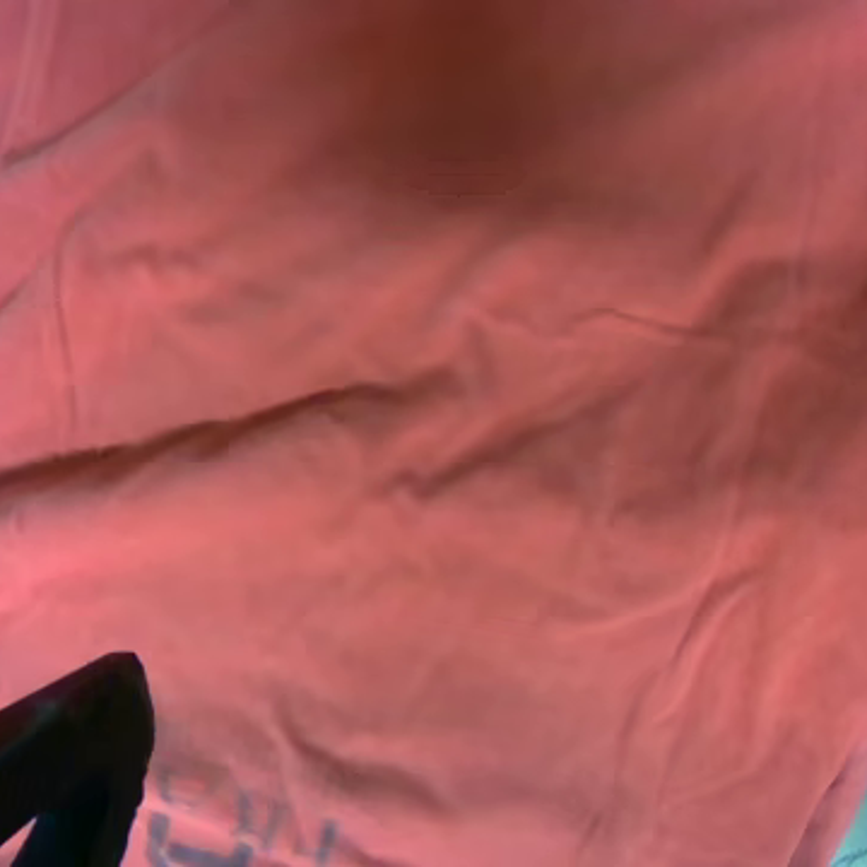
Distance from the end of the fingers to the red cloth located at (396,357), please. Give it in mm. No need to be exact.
About 179 millimetres.
